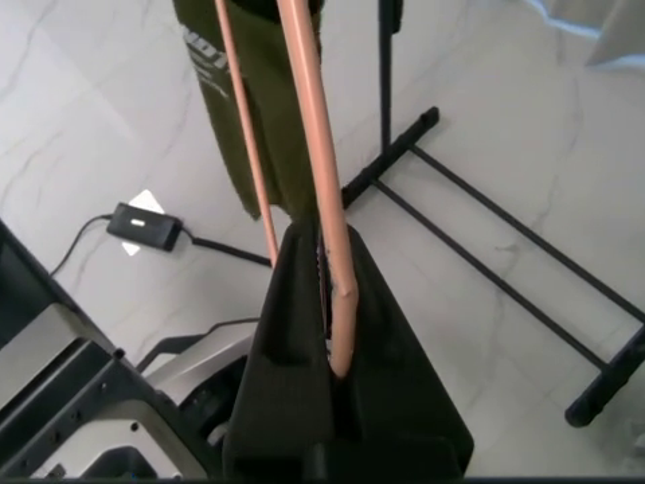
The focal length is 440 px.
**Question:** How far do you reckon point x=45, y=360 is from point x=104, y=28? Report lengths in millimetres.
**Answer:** Just about 1564 millimetres.

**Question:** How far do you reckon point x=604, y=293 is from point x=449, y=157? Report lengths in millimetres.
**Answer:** Just about 492 millimetres.

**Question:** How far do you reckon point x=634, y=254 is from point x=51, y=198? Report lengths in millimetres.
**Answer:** Just about 1628 millimetres.

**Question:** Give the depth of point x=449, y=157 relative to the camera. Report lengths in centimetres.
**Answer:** About 122.9 centimetres.

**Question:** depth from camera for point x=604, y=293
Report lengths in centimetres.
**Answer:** Estimated at 105.2 centimetres.

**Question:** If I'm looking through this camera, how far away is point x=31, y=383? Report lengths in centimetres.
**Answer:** The camera is 38.7 centimetres from point x=31, y=383.

